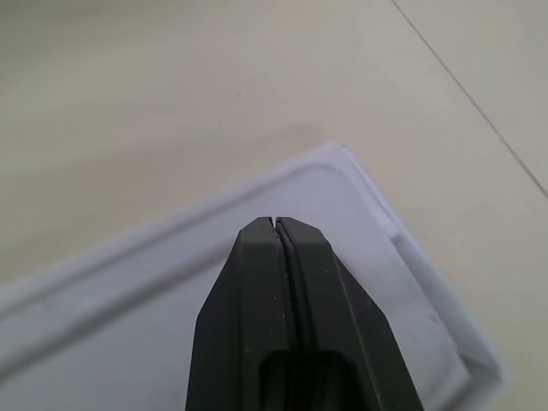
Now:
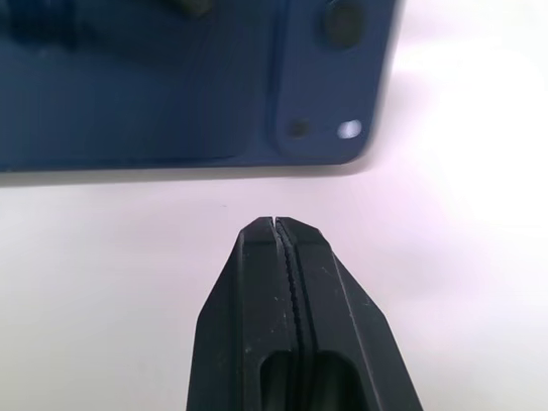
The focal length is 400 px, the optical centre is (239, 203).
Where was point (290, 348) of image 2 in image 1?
on the gripper
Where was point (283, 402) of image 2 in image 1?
on the gripper
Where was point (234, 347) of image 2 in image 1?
on the gripper
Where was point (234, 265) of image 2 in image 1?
on the gripper
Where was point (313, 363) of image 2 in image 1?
on the gripper
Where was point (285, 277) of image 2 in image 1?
on the gripper
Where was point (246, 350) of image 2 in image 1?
on the gripper
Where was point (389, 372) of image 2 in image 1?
on the gripper
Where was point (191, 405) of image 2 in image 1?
on the gripper
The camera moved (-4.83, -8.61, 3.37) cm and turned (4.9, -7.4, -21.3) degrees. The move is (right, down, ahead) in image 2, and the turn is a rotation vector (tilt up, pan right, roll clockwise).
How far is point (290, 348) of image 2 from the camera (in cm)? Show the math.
Match in image 1: it moves with the camera, so can't triangulate
Estimated depth: about 5.7 cm
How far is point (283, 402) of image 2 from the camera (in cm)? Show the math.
Match in image 1: it moves with the camera, so can't triangulate
Estimated depth: about 6.0 cm
